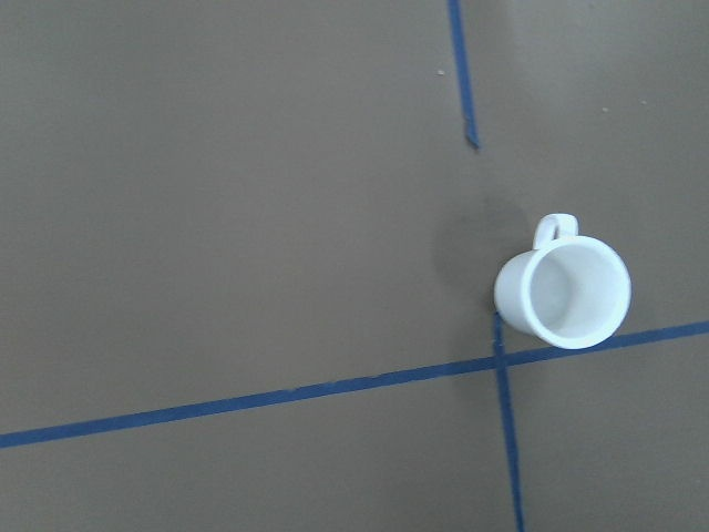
the cup near (562, 293) - width (centimetres):
8.2
